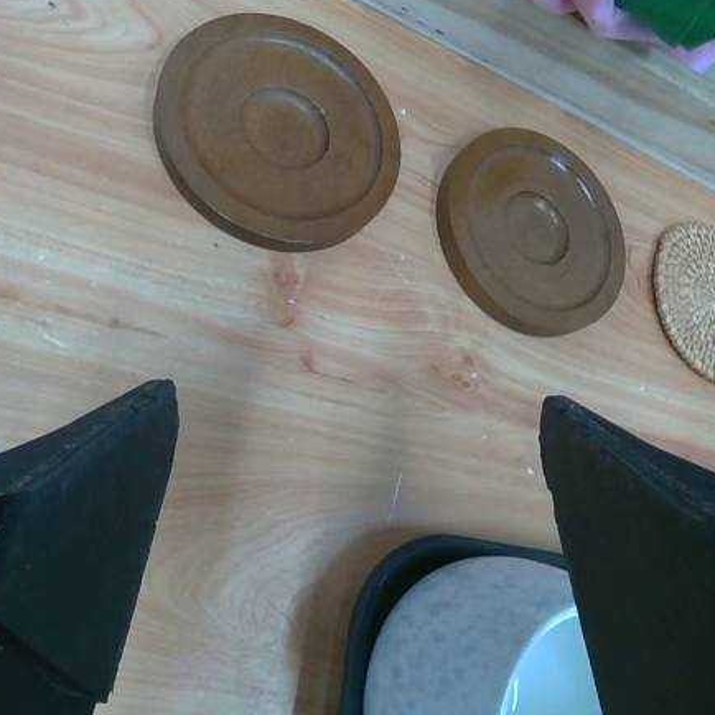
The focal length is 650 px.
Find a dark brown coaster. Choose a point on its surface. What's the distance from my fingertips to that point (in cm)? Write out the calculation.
Where the fingertips would meet: at (356, 405), depth ≈ 14.9 cm
Dark brown coaster: at (277, 139), depth ≈ 27.8 cm
Forward = object depth − fingertip depth = 27.8 − 14.9 = 12.9 cm
Right of the fingertips ≈ -3.5 cm
Down from the fingertips ≈ -9.9 cm
Total distance = √(forward² + right² + down²) = √(12.9² + (-3.5)² + (-9.9)²) = 16.6 cm
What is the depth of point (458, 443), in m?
0.284
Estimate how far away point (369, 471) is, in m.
0.263
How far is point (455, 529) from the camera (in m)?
0.272
